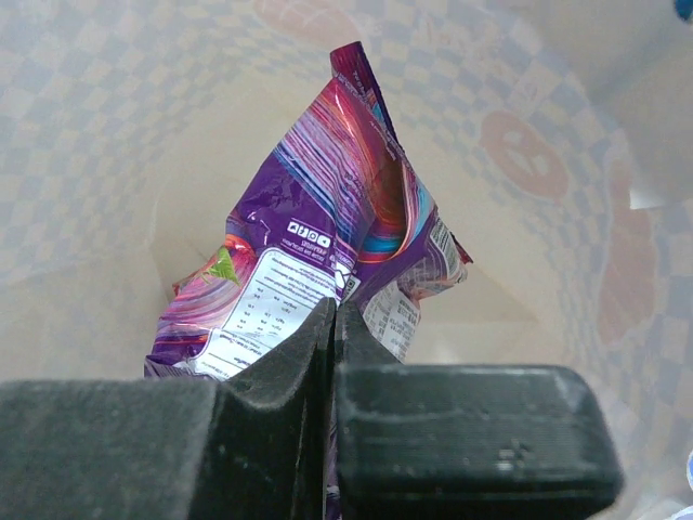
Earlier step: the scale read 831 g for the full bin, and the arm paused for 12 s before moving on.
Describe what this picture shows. A dark two-jawed gripper is at a crumpled purple packet with colourful swirls, above a pale surface with a faded checked pattern.
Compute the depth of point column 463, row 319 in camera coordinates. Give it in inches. Close to 14 inches.
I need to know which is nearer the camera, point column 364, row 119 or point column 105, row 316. Looks like point column 364, row 119.
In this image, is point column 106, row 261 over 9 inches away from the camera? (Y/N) Y
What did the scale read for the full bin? 831 g
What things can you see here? A crumpled, shiny wrapper, a pair of dark gripper jaws, and a pale surface printed with checks and reddish shapes.
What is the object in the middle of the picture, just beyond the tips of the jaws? It is a crumpled purple packet with swirling coloured lines and white printed panels.
